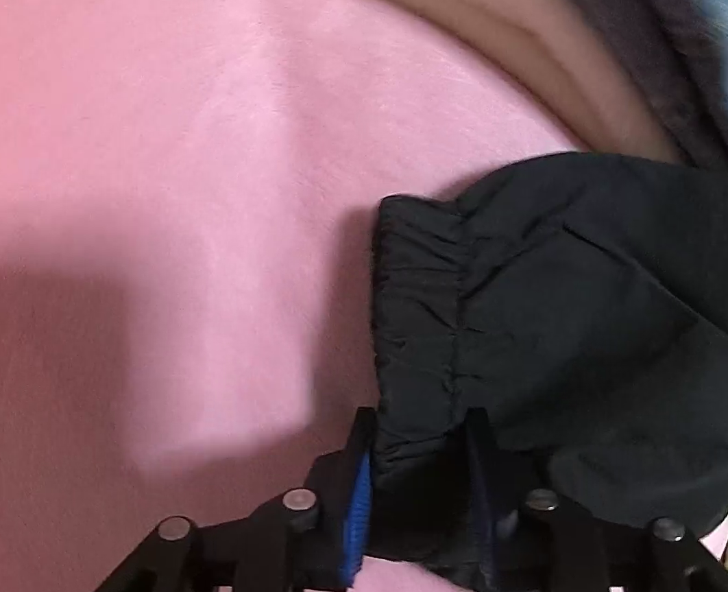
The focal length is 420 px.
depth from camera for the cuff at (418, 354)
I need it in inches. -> Around 4.1 inches.
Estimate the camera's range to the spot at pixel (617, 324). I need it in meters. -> Close to 0.112 meters.
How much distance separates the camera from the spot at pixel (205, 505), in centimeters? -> Estimated at 9.6 centimeters.
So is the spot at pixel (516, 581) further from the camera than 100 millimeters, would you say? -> no
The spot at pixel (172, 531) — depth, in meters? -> That's 0.067 meters.
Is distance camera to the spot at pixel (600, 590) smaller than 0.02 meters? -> no
